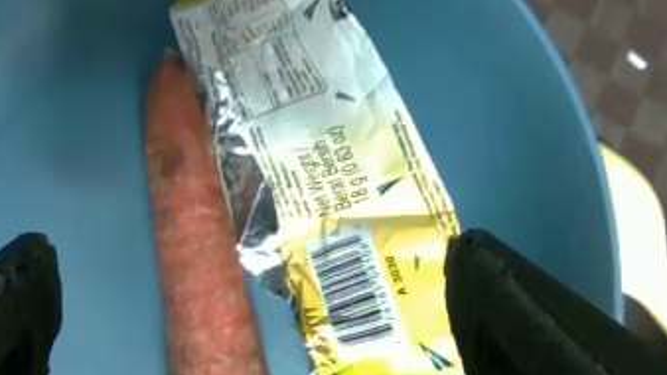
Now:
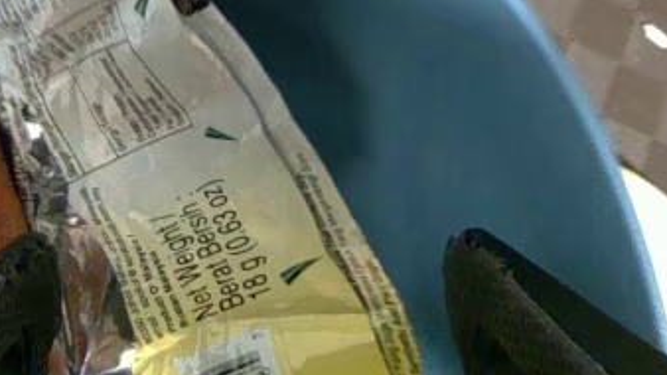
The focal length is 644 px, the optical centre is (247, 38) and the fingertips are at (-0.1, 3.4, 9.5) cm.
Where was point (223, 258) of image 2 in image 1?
[338, 177]
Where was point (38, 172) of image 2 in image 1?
[222, 114]
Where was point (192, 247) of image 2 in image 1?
[318, 169]
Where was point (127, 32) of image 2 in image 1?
[295, 28]
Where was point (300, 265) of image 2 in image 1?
[390, 182]
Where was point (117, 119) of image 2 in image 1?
[278, 83]
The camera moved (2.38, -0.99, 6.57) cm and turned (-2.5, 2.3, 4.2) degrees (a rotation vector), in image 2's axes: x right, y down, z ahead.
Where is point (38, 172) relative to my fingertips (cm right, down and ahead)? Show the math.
In image 1: (222, 114)
Lens distortion: small
Corrected for the turn = (222, 114) rotated by (2.5, -2.3, -4.2) degrees = (201, 88)
Parallax in x = 201 - 38 = 163 px
Pixels from centre = 201 - 247 = -46 px
Depth = (focal length · move right - pixels from centre · move ahead) / parallax = (644 · 2.38 - (-46) · 6.57) / 163 = (1532.72 - (-302.22)) / 163 = 1834.94 / 163 = 11.3 cm
Right of the camera = (x - centre x) · depth / focal length = (38 - 247) · 11.3 / 644 = -3.7 cm
Down from the camera = (y - centre y) · depth / focal length = (172 - 38) · 11.3 / 644 = 2.4 cm
Offset = (right, down, depth) - fingertips = (-3.7, 2.4, 11.3) - (-0.1, 3.4, 9.5) = (-3.6, -1.0, 1.8) cm
Is that point where the fingertips would close? no
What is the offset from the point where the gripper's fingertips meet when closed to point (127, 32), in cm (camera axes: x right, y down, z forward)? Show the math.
In image 1: (295, 28)
Lens distortion: small
Corrected for the turn = (295, 28) rotated by (2.5, -2.3, -4.2) degrees = (267, -3)
Parallax in x = 267 - 127 = 140 px
Pixels from centre = 267 - 247 = 20 px
Depth = (focal length · move right - pixels from centre · move ahead) / parallax = (644 · 2.38 - 20 · 6.57) / 140 = (1532.72 - 131.4) / 140 = 1401.32 / 140 = 10.0 cm
Right of the camera = (x - centre x) · depth / focal length = (127 - 247) · 10.0 / 644 = -1.9 cm
Down from the camera = (y - centre y) · depth / focal length = (32 - 38) · 10.0 / 644 = -0.1 cm
Offset = (right, down, depth) - fingertips = (-1.9, -0.1, 10.0) - (-0.1, 3.4, 9.5) = (-1.8, -3.5, 0.5) cm
Is that point where the fingertips would close? no
